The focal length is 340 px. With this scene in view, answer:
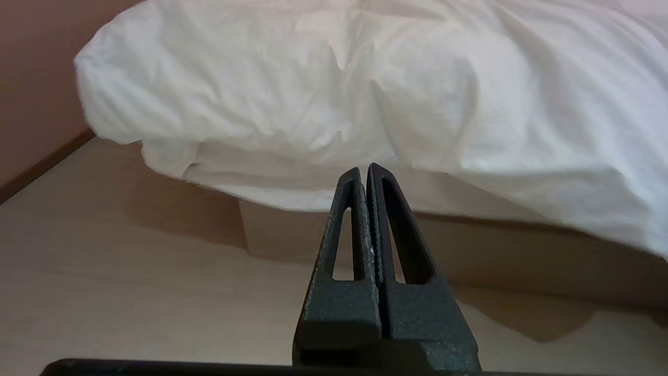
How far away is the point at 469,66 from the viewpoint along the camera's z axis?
0.477 meters

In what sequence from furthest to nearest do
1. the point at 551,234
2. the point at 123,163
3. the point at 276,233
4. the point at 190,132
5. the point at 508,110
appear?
the point at 123,163 → the point at 276,233 → the point at 551,234 → the point at 190,132 → the point at 508,110

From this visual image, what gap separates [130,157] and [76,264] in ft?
1.531

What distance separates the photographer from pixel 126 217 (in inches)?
41.03

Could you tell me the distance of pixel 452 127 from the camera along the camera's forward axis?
0.493m

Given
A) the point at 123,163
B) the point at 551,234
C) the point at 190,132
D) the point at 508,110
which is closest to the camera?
the point at 508,110

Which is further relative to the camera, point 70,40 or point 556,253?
point 70,40

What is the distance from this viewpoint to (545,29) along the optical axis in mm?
552

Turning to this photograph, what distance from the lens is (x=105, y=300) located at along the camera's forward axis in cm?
84.0

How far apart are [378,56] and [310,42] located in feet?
0.354

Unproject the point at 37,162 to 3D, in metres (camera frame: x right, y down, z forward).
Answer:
(-1.057, -0.103, 1.179)

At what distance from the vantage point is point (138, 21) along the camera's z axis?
1.815 feet

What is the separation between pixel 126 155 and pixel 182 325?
2.539 feet

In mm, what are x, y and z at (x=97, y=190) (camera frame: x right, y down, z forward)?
(-806, -3, 1126)

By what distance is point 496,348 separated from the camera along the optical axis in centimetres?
75.4

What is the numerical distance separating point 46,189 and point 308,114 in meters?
1.127

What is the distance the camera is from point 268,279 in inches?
34.79

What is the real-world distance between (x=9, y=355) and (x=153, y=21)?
796 mm

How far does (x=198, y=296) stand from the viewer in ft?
2.791

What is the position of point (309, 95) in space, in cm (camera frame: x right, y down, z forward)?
(-4.2, -14.6, 51.8)

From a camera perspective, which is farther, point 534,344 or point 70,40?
point 70,40

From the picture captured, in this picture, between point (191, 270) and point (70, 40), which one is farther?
point (70, 40)

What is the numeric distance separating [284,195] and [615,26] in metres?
0.636
